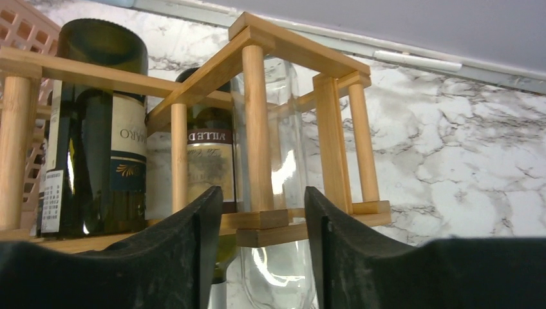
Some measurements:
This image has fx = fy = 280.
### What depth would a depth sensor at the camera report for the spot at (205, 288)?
108 mm

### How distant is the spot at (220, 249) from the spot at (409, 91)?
324 mm

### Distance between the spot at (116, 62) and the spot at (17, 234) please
147 mm

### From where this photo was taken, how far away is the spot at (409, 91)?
388 mm

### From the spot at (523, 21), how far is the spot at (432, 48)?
100 mm

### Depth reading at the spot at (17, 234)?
160 mm

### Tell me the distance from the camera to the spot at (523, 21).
315 mm

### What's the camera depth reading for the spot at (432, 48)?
397 mm

